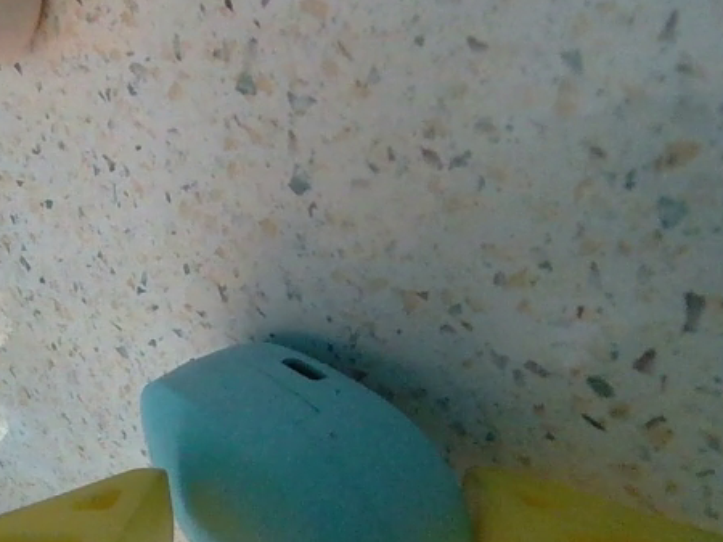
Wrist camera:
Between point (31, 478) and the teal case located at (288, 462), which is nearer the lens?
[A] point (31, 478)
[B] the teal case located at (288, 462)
B

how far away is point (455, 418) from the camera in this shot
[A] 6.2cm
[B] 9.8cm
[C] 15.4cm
B

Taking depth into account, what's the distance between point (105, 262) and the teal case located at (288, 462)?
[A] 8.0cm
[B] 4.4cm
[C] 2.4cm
A

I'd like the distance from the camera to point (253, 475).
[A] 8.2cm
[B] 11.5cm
A

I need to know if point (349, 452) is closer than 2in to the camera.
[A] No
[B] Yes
A

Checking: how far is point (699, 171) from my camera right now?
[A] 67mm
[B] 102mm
A

